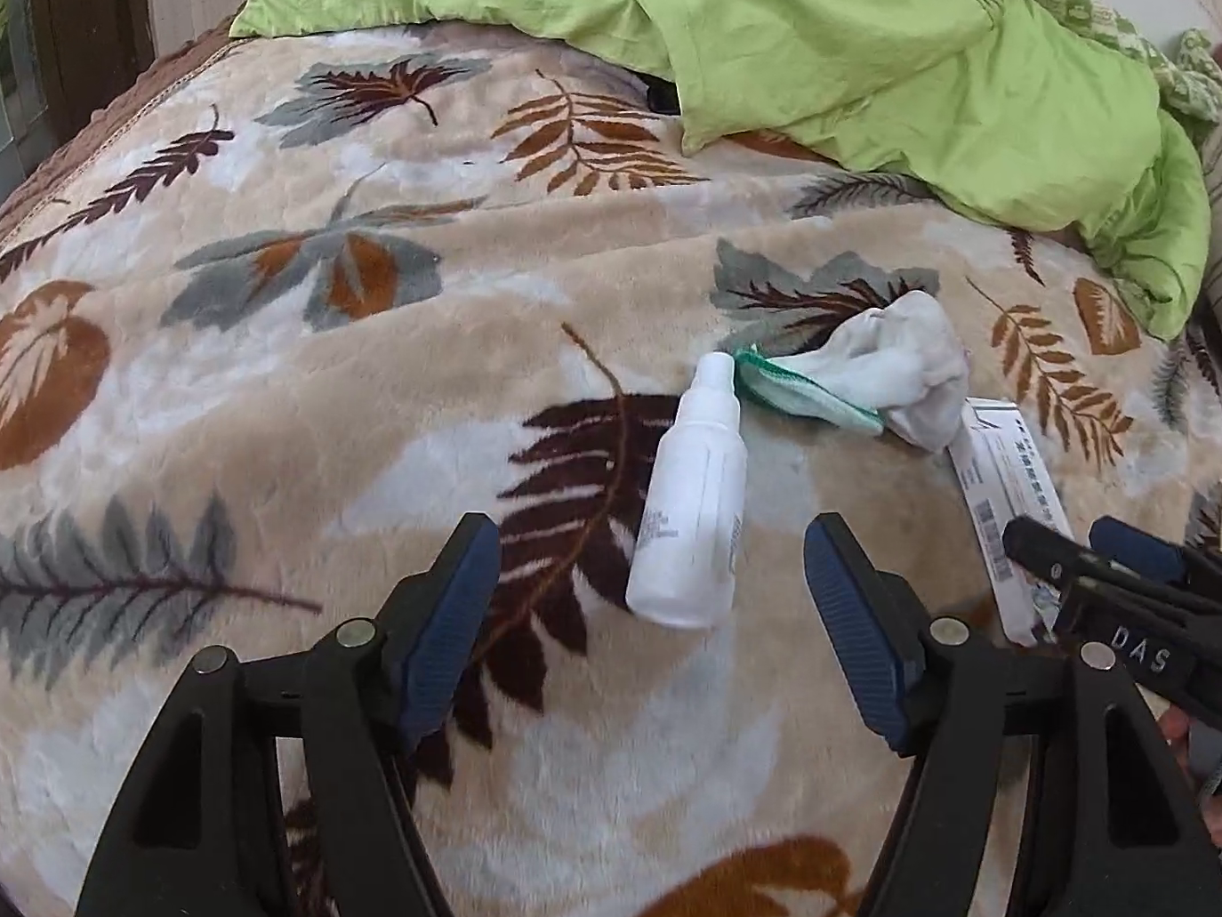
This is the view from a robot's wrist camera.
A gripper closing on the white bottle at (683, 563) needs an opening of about 3 cm.
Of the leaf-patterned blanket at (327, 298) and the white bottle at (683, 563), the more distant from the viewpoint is the leaf-patterned blanket.
